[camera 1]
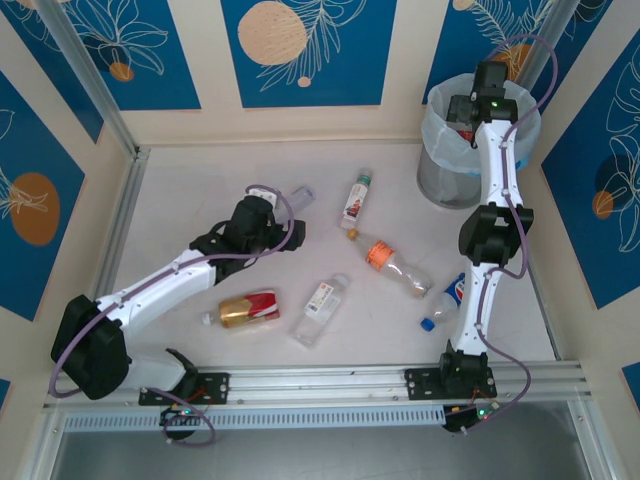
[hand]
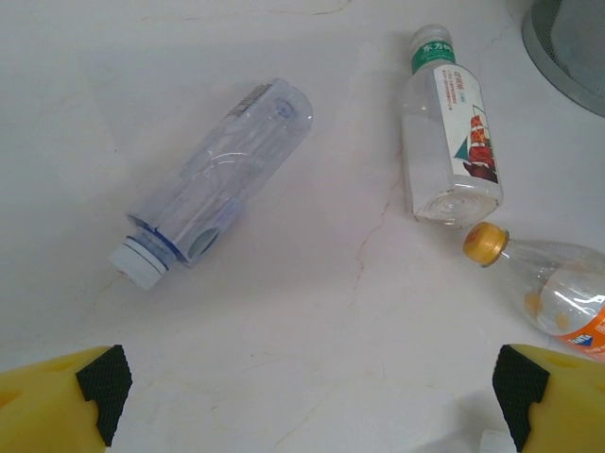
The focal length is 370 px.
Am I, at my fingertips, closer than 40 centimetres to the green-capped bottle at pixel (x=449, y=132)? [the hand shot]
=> yes
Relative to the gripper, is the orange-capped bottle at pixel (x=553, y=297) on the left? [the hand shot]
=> no
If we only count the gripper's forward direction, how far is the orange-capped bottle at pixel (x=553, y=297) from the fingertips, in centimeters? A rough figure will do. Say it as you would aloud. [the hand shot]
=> fifteen centimetres
